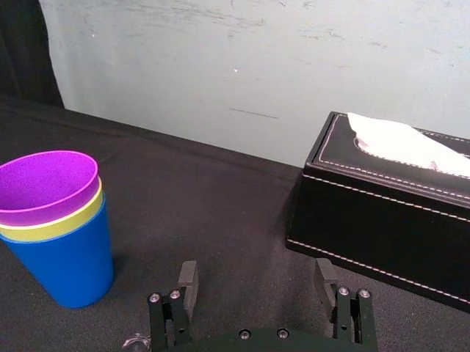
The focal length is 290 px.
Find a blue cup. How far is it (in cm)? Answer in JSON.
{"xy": [70, 263], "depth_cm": 17.9}
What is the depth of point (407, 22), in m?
0.464
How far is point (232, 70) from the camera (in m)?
0.627
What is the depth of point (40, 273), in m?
0.180
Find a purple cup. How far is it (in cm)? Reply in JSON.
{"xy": [46, 185], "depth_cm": 20.1}
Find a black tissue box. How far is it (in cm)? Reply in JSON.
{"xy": [389, 220], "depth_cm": 21.6}
